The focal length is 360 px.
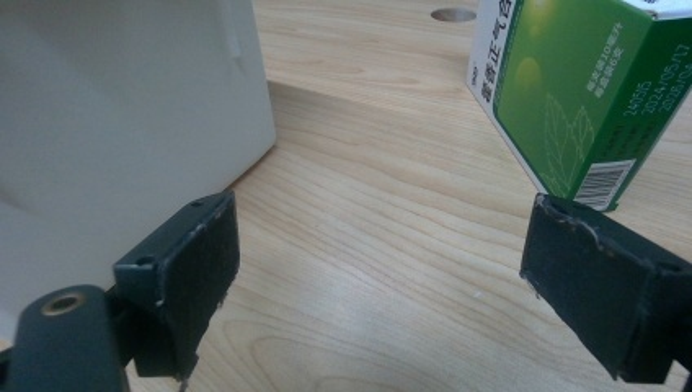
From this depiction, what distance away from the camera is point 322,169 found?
20.9 centimetres

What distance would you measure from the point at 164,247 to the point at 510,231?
15.2 centimetres

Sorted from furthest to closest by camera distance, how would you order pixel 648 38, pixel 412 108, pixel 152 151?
pixel 412 108 > pixel 152 151 > pixel 648 38

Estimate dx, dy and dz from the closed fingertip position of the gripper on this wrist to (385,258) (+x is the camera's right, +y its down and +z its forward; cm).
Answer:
(1.0, 2.2, 4.8)

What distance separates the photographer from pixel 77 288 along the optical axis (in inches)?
2.48

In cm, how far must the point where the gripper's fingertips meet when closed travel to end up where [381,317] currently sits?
5.1

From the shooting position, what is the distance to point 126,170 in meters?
0.137

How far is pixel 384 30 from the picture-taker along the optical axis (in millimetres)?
366

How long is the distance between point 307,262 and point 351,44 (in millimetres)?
253

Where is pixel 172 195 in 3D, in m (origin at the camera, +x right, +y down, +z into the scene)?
(-0.079, 0.000, 0.161)

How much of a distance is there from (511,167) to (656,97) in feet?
0.256

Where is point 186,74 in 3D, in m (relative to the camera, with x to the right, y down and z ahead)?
(-0.066, -0.050, 0.147)

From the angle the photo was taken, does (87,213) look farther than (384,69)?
No

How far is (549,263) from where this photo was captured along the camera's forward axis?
8.3cm

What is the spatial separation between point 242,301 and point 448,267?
9.0cm

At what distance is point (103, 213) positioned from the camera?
5.30 inches

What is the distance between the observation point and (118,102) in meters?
0.126

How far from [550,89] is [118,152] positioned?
0.187m

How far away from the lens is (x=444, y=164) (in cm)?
20.6

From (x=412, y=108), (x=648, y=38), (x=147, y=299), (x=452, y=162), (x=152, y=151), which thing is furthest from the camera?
(x=412, y=108)

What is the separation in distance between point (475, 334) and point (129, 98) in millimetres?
156

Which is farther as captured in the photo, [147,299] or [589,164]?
[589,164]

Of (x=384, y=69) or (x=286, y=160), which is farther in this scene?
(x=384, y=69)

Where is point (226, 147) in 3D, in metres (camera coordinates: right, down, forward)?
(-0.061, -0.024, 0.182)

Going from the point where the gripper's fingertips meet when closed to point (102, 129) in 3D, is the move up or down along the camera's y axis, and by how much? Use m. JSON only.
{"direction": "up", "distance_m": 0.030}

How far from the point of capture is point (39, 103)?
107mm

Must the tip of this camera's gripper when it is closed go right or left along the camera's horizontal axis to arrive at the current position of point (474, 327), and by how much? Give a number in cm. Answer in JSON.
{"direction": "right", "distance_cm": 4.1}
